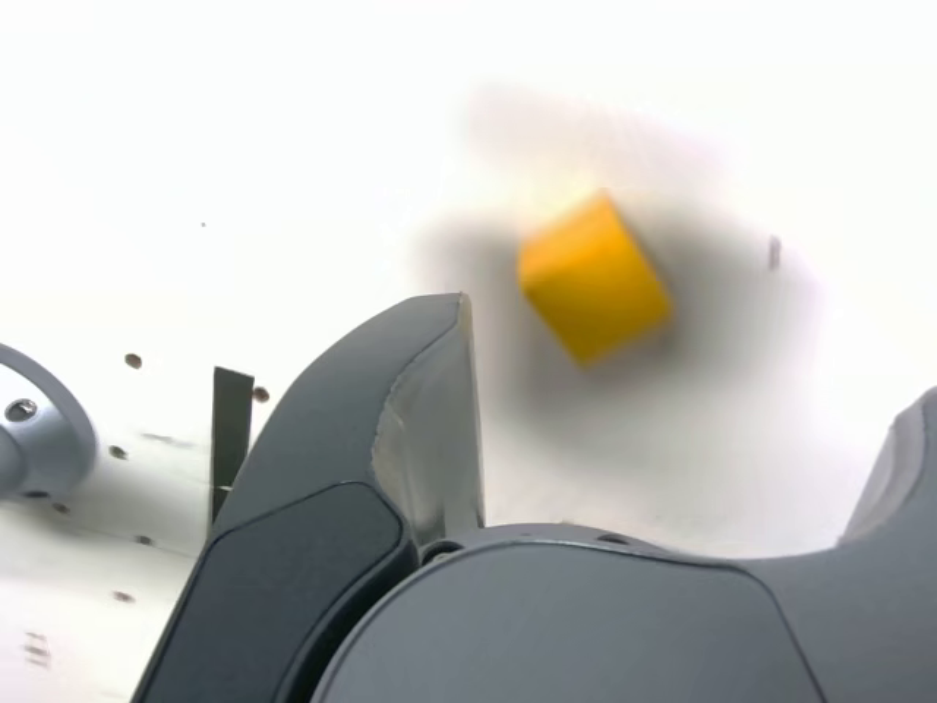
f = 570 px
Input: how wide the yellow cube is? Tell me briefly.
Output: About 41 millimeters, judging by the image.
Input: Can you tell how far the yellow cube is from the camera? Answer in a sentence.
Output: I'd estimate 195 millimeters.
